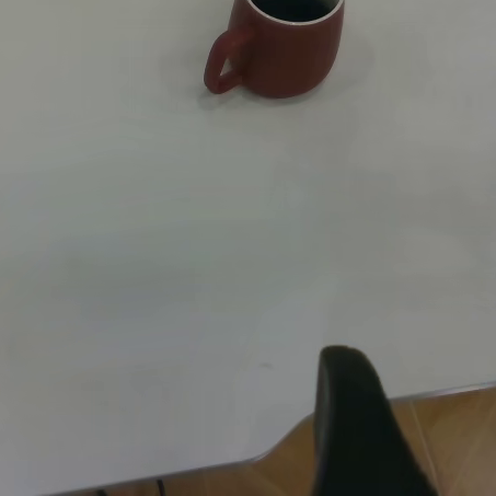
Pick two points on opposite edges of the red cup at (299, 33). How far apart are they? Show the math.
True size ~ 9.2 cm
Endpoints: (227, 28), (340, 37)
Apparent size = sqrt((340 - 227)**2 + (37 - 28)**2) = 113 px
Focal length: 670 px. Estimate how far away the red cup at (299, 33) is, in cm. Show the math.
Distance from the camera = focal length * true size / apparent size = 670 * 9.2 / 113 = 54.5 cm
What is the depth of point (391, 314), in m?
0.50
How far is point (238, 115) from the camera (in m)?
0.58
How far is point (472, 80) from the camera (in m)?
0.60
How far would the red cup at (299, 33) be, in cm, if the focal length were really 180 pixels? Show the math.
Distance from the camera = focal length * true size / apparent size = 180 * 9.2 / 113 = 14.7 cm
